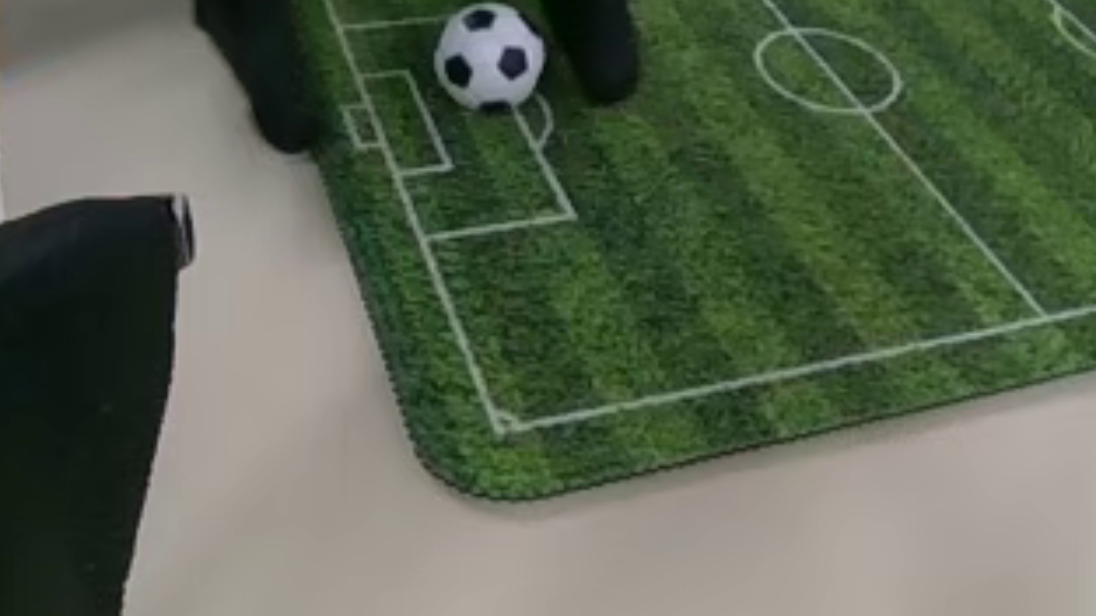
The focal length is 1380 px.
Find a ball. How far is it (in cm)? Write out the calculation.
Pixel: (491, 57)
Endpoints: (451, 21), (528, 97)
Span in pixels = √((528 − 451)² + (97 − 21)²) = 108 px
Actual span ≈ 2.3 cm
Depth = focal length × actual span / span in pixels = 1380 × 2.3 / 108 = 29.4 cm
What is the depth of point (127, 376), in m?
0.092
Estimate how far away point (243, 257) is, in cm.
25.2
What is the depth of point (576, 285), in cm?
25.1
